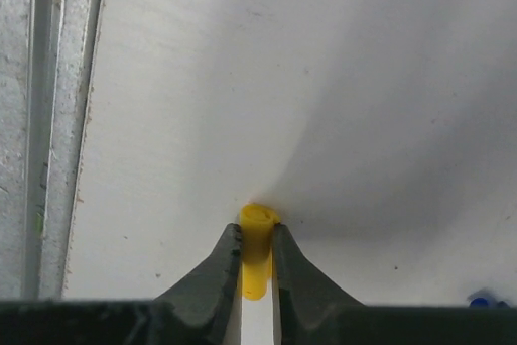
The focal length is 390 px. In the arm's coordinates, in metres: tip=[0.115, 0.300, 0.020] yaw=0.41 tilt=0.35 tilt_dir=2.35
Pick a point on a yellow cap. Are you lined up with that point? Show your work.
Yellow cap: pixel (257, 219)
Going straight down, the gripper lands at: (259, 228)
Error right in the picture ≈ 0.000 m
Error up in the picture ≈ 0.010 m
Picture right, in the arm's axes = (cos(yaw), sin(yaw)) = (cos(0.41), sin(0.41)) = (0.917, 0.399)
Picture up, in the arm's axes = (-sin(yaw), cos(yaw)) = (-0.399, 0.917)
Move = error right × picture right + error up × picture up = 0.000 × (0.917, 0.399) + 0.010 × (-0.399, 0.917) = (-0.004, 0.009) m
Goal = tip + move = (0.115, 0.300) + (-0.004, 0.009) = (0.111, 0.309) m
Distance to move = √((-0.004)² + 0.009²) = 0.010 m
Lined up (within 0.02 m)? 0.010 < 0.02, so yes
